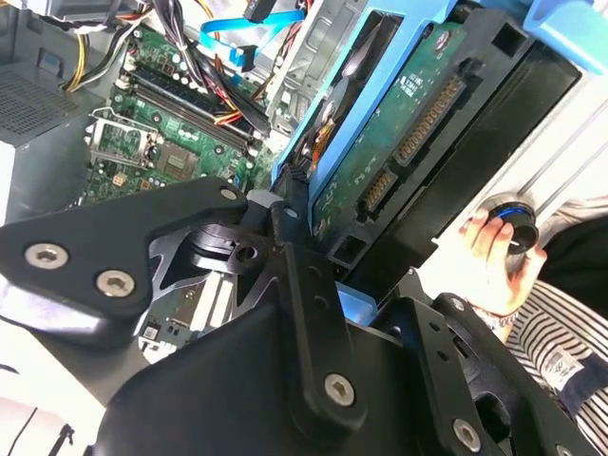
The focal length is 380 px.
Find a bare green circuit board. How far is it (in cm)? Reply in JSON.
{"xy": [372, 147], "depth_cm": 11.2}
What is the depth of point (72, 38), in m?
0.38
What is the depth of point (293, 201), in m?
0.13
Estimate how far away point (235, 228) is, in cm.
10.6
